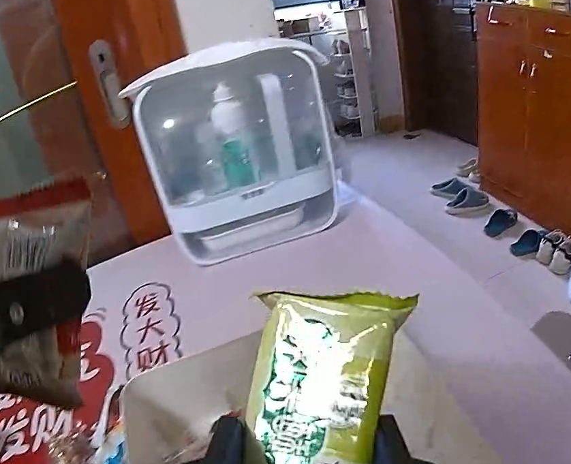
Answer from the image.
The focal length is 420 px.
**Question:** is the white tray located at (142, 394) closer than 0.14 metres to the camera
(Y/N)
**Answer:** N

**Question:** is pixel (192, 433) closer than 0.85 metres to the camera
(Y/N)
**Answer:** Y

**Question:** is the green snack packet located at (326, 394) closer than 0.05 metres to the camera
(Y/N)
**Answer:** N

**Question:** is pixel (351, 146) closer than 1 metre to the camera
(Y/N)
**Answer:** N

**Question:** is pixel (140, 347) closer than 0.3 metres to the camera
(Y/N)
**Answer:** N

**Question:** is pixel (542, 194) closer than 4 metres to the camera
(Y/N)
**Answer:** Y

